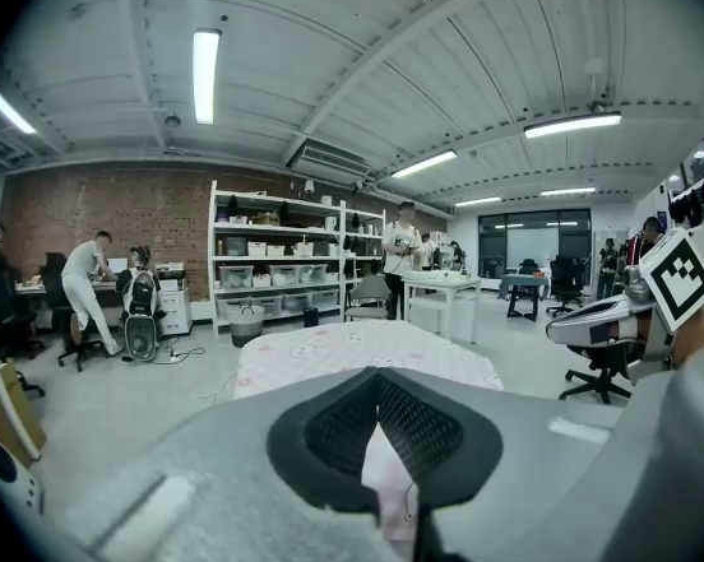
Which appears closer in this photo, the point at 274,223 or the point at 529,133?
the point at 529,133

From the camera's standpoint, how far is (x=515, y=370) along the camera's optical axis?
1411 mm

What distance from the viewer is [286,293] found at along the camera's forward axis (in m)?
3.011

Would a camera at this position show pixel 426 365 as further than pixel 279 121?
No

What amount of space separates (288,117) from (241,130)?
31.01 inches

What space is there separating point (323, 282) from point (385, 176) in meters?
2.510

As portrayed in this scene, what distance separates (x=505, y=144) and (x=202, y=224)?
510.0 cm

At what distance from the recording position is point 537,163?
2.436 meters

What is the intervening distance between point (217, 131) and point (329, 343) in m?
3.352

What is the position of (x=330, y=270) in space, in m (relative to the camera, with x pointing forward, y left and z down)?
(3.553, 0.389, -0.187)

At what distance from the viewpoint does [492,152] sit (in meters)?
2.525

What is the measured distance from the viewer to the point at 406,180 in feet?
13.136

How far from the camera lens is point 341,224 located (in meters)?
3.308

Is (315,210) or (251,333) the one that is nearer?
(251,333)

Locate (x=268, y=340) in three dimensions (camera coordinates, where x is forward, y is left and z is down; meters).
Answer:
(0.610, 0.278, 0.198)

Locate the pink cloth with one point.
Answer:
(385, 478)

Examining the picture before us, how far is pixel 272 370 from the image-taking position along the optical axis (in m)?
0.437

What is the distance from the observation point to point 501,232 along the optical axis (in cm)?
492.2
